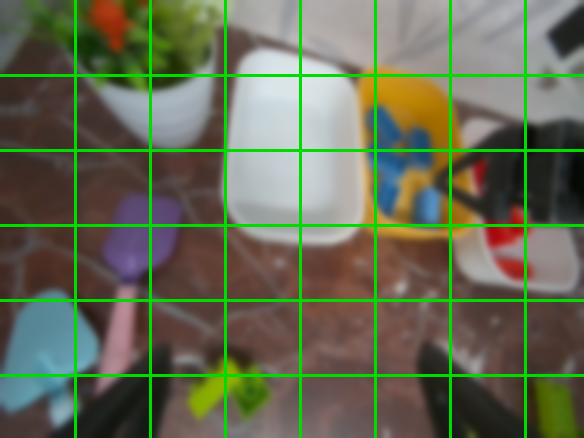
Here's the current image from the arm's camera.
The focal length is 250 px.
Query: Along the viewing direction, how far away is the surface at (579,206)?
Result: 16.8cm
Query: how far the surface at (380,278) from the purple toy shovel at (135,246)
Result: 30.0cm
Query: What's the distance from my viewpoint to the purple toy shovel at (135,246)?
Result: 25.7cm
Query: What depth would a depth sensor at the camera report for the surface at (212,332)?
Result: 27.3cm
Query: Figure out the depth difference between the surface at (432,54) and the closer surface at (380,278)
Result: 11.4cm
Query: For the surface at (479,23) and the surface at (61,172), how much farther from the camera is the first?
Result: 11.4cm
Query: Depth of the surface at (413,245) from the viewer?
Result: 36.7cm
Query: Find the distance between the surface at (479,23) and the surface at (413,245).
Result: 36.3cm
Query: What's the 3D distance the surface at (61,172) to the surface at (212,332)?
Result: 24.5cm
